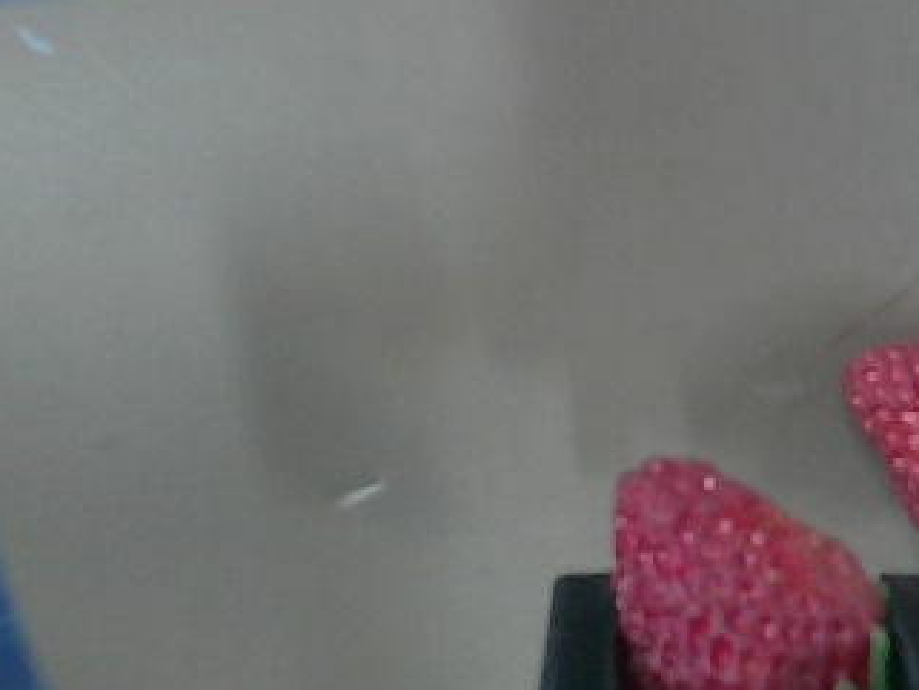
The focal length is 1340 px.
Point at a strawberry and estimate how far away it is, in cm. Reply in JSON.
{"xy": [751, 614], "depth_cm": 13.5}
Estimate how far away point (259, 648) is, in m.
0.179
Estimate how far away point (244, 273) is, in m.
0.162
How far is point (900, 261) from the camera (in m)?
0.183
